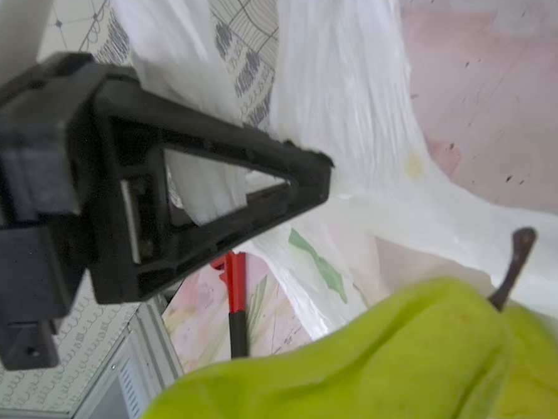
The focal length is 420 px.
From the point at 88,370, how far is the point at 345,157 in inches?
29.35

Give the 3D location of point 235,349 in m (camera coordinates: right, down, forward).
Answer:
(-0.054, 0.163, 0.511)

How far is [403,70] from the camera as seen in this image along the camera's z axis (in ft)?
0.438

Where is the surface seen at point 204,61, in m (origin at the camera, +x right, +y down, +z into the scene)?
(-0.022, -0.040, 0.129)

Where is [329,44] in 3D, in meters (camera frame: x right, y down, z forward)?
(0.016, -0.048, 0.138)

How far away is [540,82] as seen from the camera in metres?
0.388

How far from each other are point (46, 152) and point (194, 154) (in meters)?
0.046

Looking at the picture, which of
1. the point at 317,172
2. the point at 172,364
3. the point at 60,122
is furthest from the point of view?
the point at 172,364

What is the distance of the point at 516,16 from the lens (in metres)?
0.428

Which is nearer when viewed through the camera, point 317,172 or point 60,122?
point 60,122

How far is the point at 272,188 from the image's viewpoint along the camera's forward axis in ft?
0.528

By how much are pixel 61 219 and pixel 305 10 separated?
91mm

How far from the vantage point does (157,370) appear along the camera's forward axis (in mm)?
623

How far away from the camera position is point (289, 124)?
0.150m

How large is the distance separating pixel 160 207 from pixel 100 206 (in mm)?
20

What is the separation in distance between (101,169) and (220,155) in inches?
1.41

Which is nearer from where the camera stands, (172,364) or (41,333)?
(41,333)

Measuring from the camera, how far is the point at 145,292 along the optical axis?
14.4 cm

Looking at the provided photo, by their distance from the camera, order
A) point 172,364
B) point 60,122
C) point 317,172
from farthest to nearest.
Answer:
point 172,364 → point 317,172 → point 60,122

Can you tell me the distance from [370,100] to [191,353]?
0.525 m

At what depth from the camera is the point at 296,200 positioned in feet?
0.510

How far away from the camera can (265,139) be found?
14.6cm
